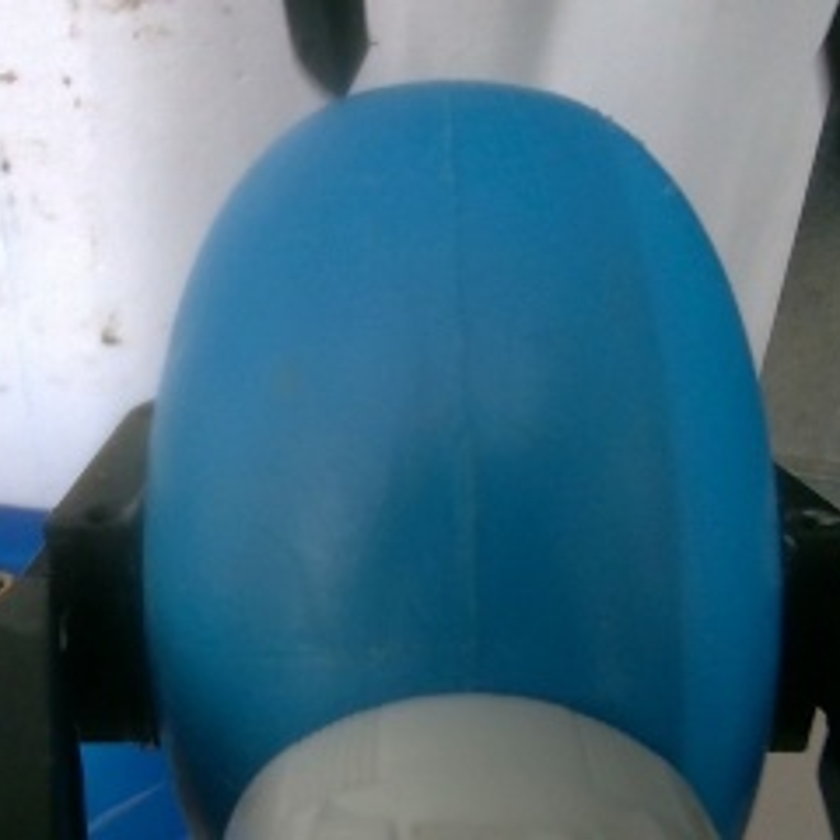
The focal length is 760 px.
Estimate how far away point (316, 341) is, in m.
0.07
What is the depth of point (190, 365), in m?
0.08
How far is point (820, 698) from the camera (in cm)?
7.9
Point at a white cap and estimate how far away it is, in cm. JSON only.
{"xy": [460, 764], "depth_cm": 5.5}
